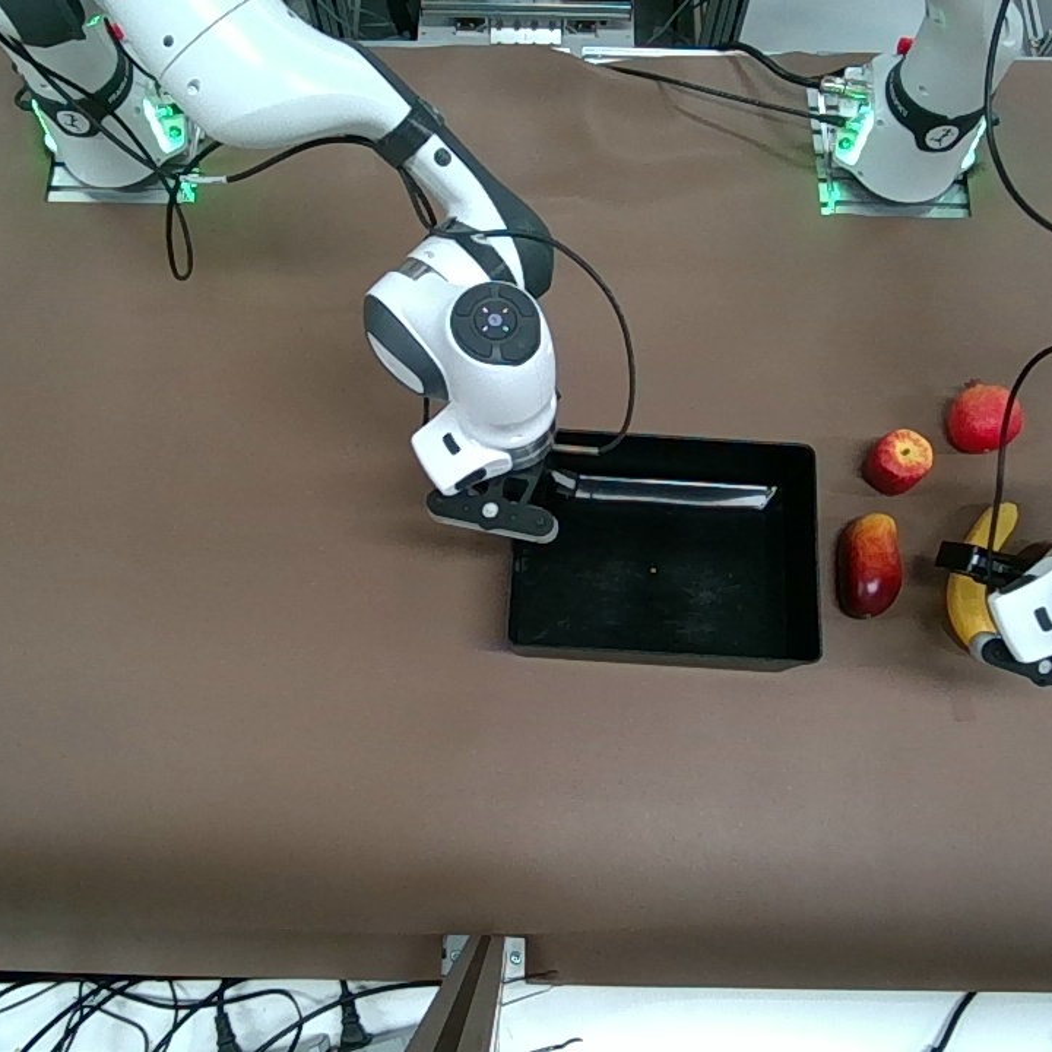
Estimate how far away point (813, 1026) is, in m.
0.951
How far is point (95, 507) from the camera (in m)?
1.123
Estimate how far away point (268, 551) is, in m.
1.104
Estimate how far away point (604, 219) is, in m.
1.246
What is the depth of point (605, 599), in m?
1.082
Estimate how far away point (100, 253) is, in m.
1.239
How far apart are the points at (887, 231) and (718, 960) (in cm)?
91.0
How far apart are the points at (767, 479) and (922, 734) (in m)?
0.327
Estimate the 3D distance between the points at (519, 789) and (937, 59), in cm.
93.3
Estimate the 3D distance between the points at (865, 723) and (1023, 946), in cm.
26.0
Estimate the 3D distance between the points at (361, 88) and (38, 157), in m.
0.770
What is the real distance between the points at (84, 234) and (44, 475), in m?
0.338
